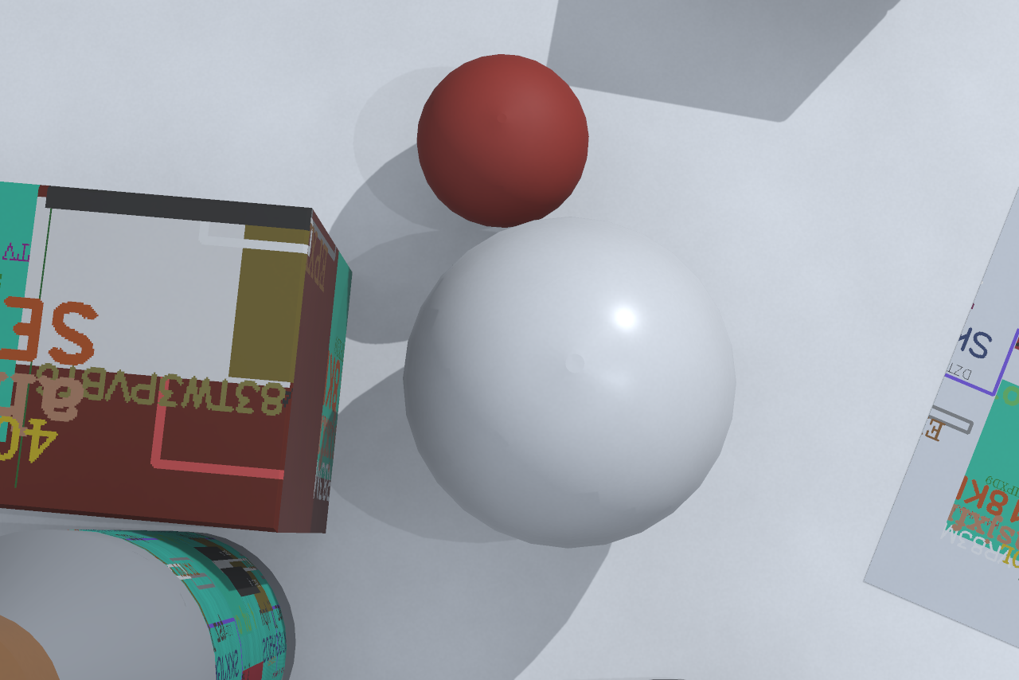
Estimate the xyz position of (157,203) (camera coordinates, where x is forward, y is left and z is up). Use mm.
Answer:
(295, 68, 27)

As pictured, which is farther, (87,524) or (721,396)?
(87,524)

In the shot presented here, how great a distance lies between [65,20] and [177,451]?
14.2 centimetres

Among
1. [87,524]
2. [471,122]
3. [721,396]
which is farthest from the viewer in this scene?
[87,524]

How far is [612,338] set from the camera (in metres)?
0.295

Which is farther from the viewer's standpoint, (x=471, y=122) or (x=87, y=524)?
(x=87, y=524)

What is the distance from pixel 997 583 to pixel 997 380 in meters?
0.048

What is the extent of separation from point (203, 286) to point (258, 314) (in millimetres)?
12

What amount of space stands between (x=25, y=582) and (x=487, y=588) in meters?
0.146

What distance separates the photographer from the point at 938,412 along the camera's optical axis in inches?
14.28

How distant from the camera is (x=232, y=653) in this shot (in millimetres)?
279

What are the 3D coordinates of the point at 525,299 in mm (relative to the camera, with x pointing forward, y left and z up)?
(298, -3, 8)

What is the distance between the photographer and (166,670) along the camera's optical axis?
24.0 centimetres

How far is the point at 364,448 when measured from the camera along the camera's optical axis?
36.2 centimetres

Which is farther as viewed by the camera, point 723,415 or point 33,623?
point 723,415

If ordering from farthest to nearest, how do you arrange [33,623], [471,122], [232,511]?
[471,122], [232,511], [33,623]

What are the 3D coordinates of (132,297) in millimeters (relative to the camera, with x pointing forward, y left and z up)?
(292, 73, 8)

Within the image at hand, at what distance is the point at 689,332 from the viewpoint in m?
0.303

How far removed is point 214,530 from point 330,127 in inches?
4.01

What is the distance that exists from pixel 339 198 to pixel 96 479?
10.9 cm

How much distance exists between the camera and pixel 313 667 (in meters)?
0.356

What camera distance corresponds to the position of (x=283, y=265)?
29.3 centimetres

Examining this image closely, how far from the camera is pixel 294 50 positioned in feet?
1.231
